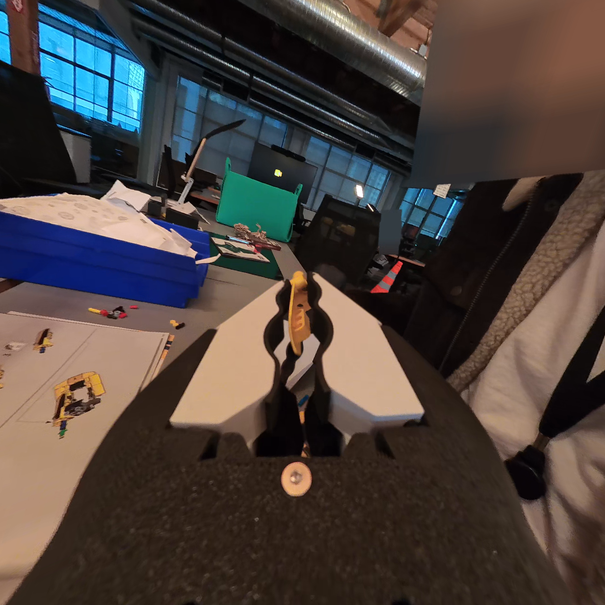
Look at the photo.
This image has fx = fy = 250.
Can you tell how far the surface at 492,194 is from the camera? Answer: 27.8 cm
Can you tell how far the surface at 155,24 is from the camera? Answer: 435.0 cm
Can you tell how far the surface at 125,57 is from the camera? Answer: 482.0 cm
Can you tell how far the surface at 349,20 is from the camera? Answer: 269.2 cm
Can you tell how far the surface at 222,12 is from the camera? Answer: 376.8 cm
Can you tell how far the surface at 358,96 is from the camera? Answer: 460.8 cm
